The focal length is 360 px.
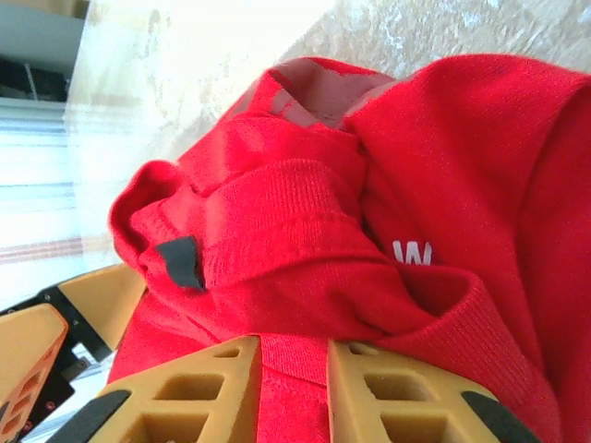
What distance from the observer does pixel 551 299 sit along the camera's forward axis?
0.252ft

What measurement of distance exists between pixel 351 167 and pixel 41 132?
763mm

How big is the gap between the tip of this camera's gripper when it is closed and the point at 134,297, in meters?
0.177

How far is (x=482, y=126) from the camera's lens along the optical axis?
0.246 ft

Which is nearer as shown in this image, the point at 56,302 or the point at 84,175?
the point at 56,302

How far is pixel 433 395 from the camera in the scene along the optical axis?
64 millimetres

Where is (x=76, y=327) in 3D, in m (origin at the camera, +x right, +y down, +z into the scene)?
(-0.146, 0.073, 0.243)

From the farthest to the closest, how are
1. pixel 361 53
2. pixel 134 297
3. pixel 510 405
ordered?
pixel 134 297
pixel 361 53
pixel 510 405

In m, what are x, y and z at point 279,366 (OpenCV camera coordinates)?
(-0.004, 0.041, 0.102)

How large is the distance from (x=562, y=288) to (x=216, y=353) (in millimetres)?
74

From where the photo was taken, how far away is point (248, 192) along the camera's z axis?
3.26 inches

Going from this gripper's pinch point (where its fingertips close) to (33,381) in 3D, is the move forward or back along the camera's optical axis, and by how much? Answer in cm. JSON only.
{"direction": "forward", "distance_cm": 7.0}

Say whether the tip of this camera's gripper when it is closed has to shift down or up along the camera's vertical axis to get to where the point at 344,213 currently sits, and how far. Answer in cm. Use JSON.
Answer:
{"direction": "up", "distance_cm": 3.5}

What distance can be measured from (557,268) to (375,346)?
0.042 m

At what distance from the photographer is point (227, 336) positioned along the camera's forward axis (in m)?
0.098

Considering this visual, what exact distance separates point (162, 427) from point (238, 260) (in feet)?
0.111

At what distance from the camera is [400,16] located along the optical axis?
0.101 m

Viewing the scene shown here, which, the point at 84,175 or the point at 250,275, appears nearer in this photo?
the point at 250,275

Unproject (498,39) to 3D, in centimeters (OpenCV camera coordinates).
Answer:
(4.7, -4.1, 8.2)

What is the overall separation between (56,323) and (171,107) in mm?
147

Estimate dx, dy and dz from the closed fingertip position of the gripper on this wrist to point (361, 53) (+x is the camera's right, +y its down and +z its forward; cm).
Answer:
(2.1, -8.6, 2.0)

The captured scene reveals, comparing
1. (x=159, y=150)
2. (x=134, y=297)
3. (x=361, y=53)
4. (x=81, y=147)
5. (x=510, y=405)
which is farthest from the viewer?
(x=81, y=147)

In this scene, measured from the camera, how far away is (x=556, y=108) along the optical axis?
67mm

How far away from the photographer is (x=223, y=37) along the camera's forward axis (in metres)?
0.178

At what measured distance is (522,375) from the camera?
0.232 ft

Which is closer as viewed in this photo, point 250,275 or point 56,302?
point 250,275

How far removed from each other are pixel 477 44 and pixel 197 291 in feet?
0.326
